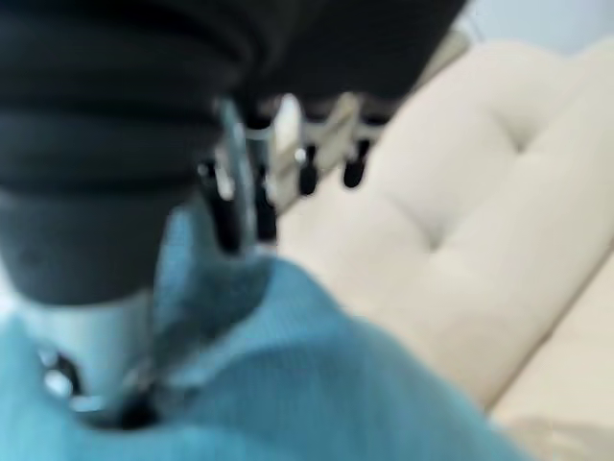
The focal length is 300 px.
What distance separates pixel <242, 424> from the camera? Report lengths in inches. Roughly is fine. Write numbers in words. three inches
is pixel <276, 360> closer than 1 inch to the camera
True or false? false
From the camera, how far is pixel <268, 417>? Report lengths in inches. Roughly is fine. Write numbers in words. three inches
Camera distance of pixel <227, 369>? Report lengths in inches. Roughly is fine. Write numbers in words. three inches
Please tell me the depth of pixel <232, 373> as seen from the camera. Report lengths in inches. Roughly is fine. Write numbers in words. three inches
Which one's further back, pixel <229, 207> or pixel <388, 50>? pixel <229, 207>
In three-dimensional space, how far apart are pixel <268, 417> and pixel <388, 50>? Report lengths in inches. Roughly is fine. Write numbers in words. three inches
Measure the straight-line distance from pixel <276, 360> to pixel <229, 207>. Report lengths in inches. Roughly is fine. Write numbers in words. two inches
